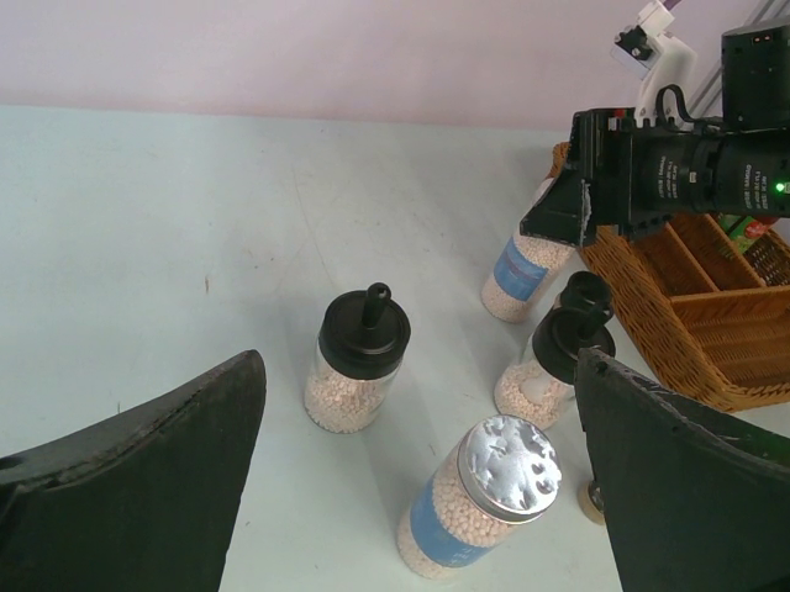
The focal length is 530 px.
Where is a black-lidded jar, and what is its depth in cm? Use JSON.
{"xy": [365, 327], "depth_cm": 35.9}
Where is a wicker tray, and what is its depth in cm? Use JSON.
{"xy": [751, 339], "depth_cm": 64.6}
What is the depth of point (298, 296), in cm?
50.1
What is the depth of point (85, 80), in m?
0.57
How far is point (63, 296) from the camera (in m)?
0.43
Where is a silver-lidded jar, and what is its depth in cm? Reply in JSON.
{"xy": [493, 486], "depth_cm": 27.8}
